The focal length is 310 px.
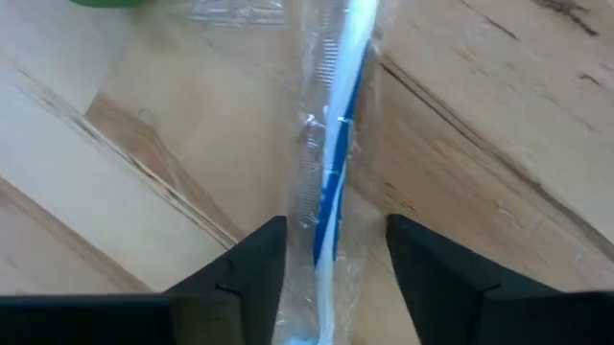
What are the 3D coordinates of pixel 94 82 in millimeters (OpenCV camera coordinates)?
(-75, -31, 105)

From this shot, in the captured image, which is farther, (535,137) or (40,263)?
(40,263)

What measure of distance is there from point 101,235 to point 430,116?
130mm

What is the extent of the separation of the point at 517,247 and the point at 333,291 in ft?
0.217

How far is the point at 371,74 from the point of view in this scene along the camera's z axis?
95 mm

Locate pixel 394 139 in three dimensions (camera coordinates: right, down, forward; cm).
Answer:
(2.6, -1.1, 9.9)

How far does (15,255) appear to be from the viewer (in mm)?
130

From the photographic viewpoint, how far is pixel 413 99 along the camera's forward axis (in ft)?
0.313

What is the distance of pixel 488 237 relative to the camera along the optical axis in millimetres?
105

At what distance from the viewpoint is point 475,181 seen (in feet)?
0.329

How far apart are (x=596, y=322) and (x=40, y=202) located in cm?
16.5

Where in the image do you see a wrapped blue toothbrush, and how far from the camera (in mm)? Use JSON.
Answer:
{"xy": [335, 144], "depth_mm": 102}

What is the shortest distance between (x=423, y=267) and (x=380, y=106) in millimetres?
49

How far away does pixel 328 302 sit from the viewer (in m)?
0.116

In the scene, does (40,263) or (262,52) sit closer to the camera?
(262,52)

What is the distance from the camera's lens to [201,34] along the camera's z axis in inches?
3.79

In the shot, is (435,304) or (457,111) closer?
(435,304)

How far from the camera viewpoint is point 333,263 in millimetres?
114
